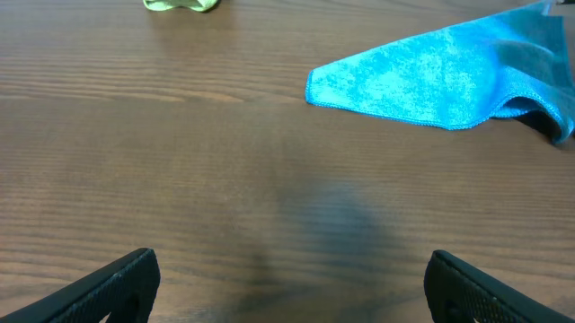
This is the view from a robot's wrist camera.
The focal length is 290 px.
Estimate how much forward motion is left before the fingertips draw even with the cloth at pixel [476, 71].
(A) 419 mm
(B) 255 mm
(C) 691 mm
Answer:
B
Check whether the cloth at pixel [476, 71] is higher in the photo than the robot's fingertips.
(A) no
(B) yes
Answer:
B
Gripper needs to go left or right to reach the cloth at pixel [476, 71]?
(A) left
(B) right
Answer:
B
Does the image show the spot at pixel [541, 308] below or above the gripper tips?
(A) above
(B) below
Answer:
B
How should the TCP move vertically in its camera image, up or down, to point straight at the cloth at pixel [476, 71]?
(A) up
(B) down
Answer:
A
